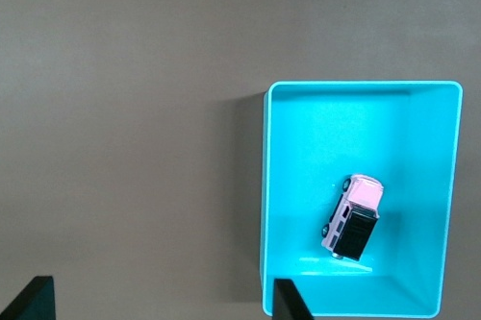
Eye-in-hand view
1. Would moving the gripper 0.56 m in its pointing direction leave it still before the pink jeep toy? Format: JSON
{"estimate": false}
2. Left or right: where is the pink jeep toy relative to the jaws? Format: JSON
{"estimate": "right"}
